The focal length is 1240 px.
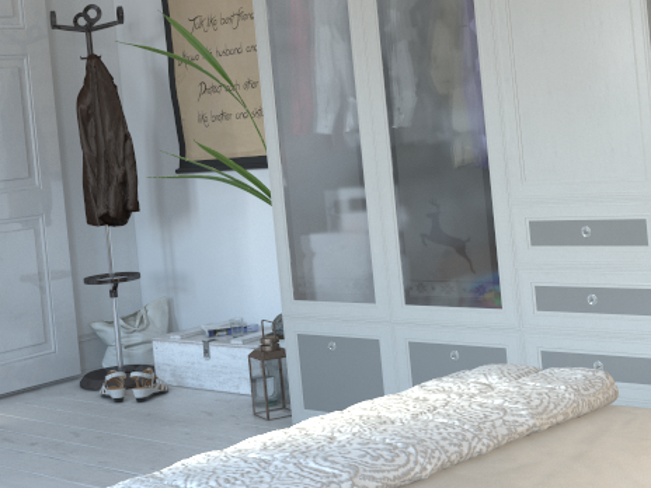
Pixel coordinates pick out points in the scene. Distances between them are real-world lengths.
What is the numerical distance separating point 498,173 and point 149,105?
250 cm

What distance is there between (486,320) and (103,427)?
1.61 meters

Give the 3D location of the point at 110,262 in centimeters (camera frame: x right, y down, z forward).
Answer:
(-95, 9, 545)

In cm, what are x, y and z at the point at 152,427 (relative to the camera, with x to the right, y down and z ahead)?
(-64, 67, 461)

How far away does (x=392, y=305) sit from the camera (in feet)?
13.4

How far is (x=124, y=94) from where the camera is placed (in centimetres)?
592

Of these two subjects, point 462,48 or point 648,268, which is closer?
point 648,268

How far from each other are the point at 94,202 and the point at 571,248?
241 centimetres

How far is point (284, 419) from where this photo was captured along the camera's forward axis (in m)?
4.57

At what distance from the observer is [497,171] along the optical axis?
12.3 feet

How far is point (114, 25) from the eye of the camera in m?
5.40

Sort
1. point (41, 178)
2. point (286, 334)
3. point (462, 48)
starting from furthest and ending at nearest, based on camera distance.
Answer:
point (462, 48), point (41, 178), point (286, 334)

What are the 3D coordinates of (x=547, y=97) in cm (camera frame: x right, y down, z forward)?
(63, -42, 361)

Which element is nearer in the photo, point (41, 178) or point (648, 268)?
point (648, 268)

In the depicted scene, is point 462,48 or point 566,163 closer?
point 566,163

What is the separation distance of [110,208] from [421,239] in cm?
173

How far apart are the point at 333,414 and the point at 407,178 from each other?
4.90 m

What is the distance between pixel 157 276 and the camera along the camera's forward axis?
234 inches

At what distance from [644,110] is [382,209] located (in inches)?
37.3

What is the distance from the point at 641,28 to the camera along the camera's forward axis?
3397mm

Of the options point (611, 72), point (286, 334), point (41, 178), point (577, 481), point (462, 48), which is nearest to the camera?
point (577, 481)

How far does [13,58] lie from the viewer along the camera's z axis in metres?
5.35

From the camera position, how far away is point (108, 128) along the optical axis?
5283 millimetres
